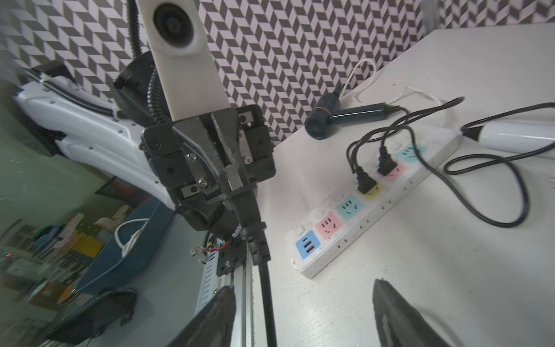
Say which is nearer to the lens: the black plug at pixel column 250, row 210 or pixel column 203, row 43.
the black plug at pixel column 250, row 210
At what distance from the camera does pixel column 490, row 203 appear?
23.3 centimeters
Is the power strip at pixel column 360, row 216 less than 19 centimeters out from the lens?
nope
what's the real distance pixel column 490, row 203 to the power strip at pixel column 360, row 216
14.9 centimeters
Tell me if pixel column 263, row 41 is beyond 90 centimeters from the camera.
nope
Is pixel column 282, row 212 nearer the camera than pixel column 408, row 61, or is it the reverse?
pixel column 282, row 212
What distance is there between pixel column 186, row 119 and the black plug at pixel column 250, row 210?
8.9 centimeters
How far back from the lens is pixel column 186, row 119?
14.3 centimeters
